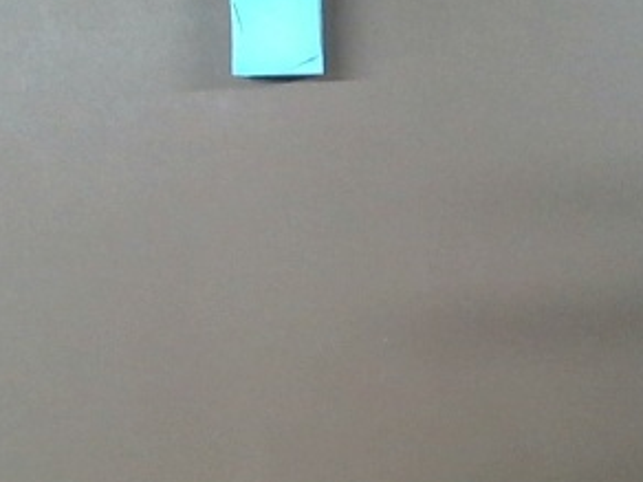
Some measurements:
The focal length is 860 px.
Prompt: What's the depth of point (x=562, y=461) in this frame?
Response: 660mm from the camera.

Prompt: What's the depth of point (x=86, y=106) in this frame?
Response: 619mm from the camera.

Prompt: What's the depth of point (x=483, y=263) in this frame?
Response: 634mm from the camera.

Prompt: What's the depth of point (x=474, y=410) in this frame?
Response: 654mm from the camera.

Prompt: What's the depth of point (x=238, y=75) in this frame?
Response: 614mm from the camera.

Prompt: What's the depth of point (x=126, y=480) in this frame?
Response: 670mm from the camera.

